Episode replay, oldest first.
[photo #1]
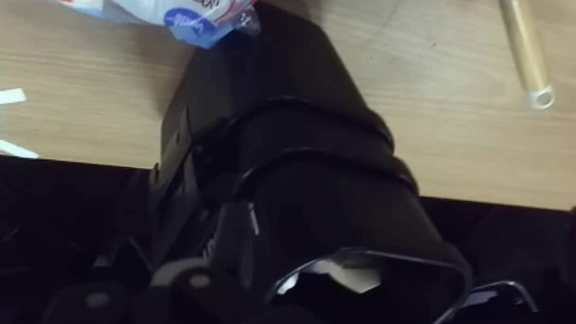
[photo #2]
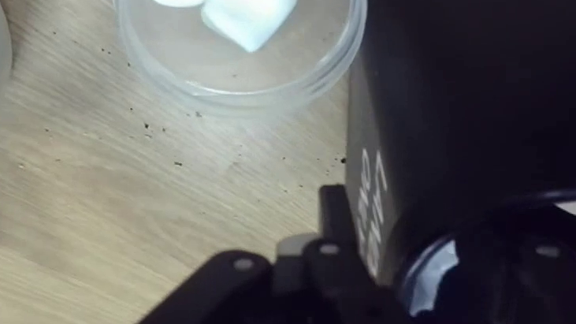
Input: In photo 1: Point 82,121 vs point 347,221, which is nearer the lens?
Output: Point 347,221
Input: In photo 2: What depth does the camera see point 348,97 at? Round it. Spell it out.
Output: Thirty-two centimetres
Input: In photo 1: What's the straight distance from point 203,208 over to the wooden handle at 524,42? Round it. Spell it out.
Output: Thirty-one centimetres
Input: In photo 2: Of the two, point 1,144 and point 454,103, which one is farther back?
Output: Point 1,144
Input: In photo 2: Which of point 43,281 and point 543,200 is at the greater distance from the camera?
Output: Point 43,281
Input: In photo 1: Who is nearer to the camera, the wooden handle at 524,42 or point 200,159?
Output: Point 200,159
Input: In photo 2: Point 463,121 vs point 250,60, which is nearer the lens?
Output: Point 463,121
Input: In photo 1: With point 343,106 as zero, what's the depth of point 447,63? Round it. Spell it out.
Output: Twenty centimetres
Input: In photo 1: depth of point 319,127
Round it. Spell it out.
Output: Thirty-five centimetres
